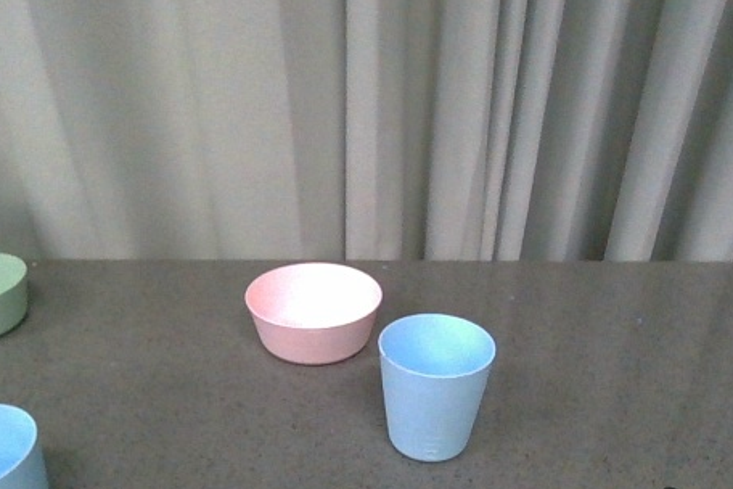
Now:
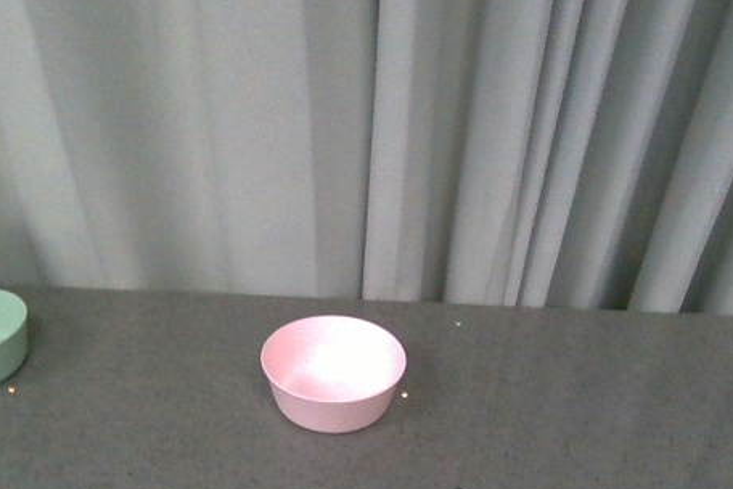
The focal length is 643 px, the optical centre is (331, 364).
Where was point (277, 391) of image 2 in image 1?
[260, 324]
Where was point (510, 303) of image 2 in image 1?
[486, 256]
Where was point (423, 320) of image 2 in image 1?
[403, 274]
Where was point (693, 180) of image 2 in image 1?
[652, 128]
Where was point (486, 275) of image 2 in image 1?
[462, 229]
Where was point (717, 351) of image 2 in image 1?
[686, 290]
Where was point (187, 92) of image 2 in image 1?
[171, 62]
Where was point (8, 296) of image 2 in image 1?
[9, 258]
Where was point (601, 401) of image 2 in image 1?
[573, 333]
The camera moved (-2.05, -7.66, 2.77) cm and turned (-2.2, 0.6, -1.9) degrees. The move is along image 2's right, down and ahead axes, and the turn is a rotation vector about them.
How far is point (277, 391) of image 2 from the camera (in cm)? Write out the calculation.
Match in image 1: (260, 324)
Lens distortion: small
Corrected for the turn = (260, 324) rotated by (2.2, -0.6, 1.9) degrees = (255, 297)
Shift in y = 297 - 391 = -94 px
Pixels from centre = 297 - 364 = -67 px
Depth = (focal length * move down - pixels from centre * move ahead) / shift = (643 * (-7.66) - (-67) * 2.77) / (-94) = (-4925.38 - (-185.59)) / (-94) = -4739.79 / (-94) = 50.4 cm
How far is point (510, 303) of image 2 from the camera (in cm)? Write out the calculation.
Match in image 1: (486, 256)
Lens distortion: small
Corrected for the turn = (486, 256) rotated by (2.2, -0.6, 1.9) degrees = (484, 236)
Shift in y = 236 - 303 = -67 px
Pixels from centre = 236 - 364 = -128 px
Depth = (focal length * move down - pixels from centre * move ahead) / shift = (643 * (-7.66) - (-128) * 2.77) / (-67) = (-4925.38 - (-354.56)) / (-67) = -4570.82 / (-67) = 68.2 cm
